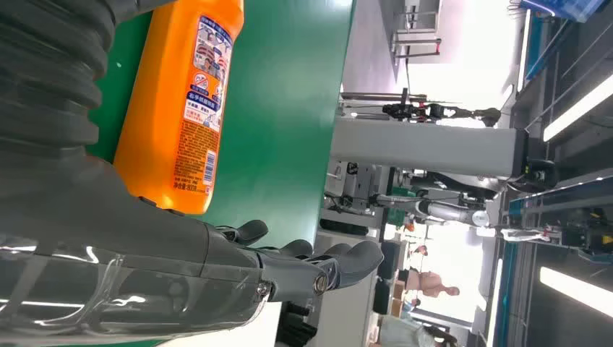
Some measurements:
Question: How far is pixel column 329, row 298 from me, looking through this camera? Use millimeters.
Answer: Around 2049 millimeters.

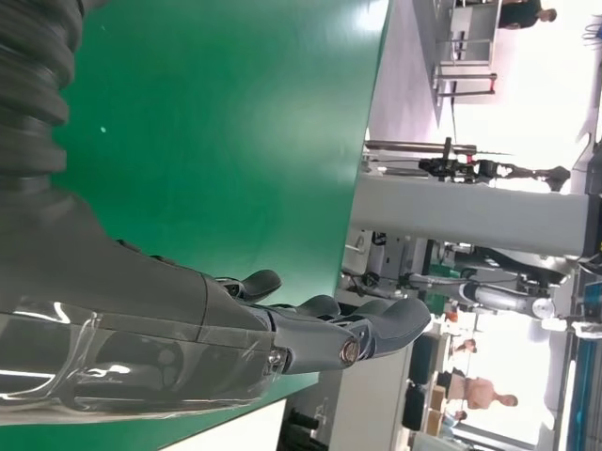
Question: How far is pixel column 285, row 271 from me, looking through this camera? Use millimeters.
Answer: Around 658 millimeters.

